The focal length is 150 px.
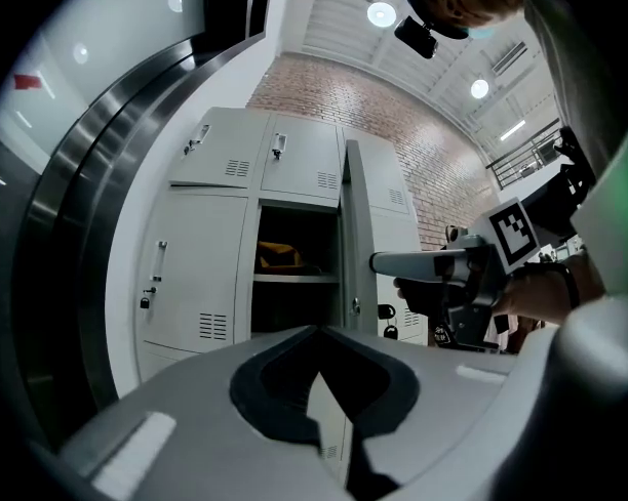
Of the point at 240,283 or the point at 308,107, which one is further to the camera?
the point at 308,107

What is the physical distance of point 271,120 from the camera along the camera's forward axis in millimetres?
503

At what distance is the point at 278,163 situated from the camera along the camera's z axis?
1.504 feet

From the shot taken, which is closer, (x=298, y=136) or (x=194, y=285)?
(x=194, y=285)

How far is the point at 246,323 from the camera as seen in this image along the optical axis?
0.330m

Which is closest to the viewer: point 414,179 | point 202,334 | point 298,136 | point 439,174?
point 202,334

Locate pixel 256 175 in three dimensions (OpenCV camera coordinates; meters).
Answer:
(-0.177, -0.230, 0.428)

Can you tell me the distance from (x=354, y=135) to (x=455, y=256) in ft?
2.330

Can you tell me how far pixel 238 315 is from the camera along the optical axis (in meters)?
0.330

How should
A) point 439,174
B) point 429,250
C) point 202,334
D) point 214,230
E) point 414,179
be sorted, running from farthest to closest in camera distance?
point 439,174 > point 414,179 > point 429,250 > point 214,230 > point 202,334

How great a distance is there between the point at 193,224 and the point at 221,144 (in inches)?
11.73

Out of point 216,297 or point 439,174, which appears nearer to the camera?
point 216,297

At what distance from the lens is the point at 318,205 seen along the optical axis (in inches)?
18.04

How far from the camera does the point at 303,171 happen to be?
18.66 inches

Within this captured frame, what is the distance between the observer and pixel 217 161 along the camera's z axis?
1.304 ft

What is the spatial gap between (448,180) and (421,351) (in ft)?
8.069

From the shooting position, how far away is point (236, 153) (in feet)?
1.394

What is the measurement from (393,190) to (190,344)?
0.829m

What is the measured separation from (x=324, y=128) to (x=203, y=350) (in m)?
0.874

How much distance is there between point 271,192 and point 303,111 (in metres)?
1.393

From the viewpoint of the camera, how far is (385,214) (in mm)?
514

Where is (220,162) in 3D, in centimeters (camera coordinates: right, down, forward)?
(-29.4, -27.8, 40.1)

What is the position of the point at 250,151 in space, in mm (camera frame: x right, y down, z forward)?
(-211, -334, 443)
